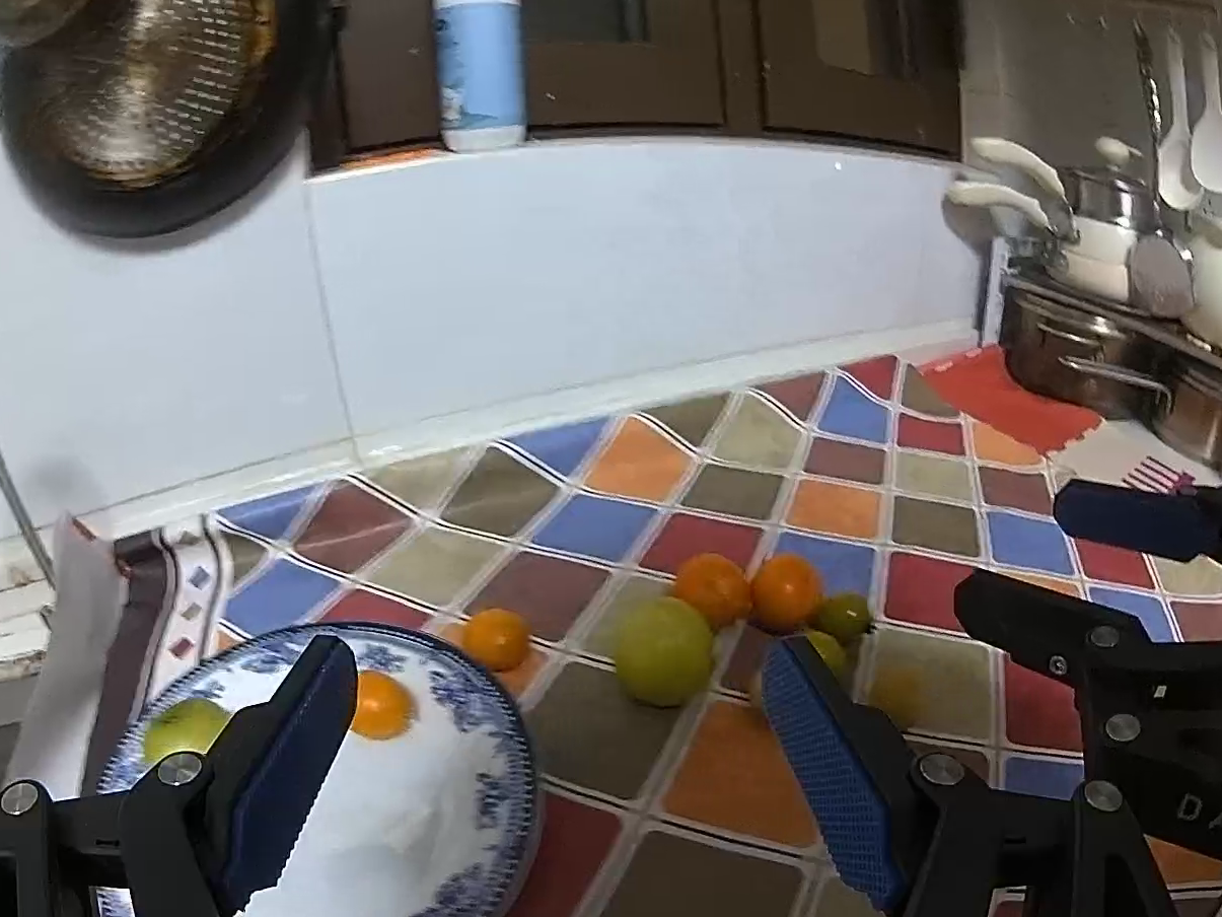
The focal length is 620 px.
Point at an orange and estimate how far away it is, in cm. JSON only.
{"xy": [710, 583], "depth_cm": 31.2}
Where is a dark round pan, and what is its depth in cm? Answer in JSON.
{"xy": [260, 130], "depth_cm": 29.9}
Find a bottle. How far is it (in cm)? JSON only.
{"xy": [474, 6], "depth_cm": 33.3}
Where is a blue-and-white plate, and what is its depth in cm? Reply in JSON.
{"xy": [417, 839], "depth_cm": 22.0}
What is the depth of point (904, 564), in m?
0.353
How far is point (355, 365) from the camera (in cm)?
41.7
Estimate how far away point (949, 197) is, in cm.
53.9
